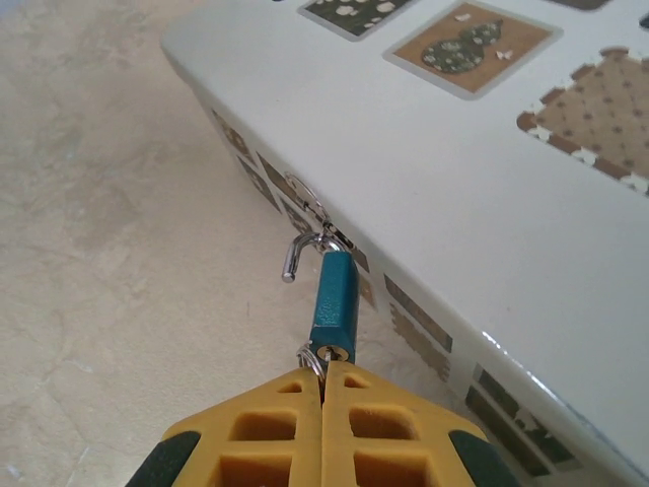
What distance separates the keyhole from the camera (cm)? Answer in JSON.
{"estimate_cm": 9.5}
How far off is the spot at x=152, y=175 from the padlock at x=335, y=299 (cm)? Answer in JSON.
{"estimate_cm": 20.3}
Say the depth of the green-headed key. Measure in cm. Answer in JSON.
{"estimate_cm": null}
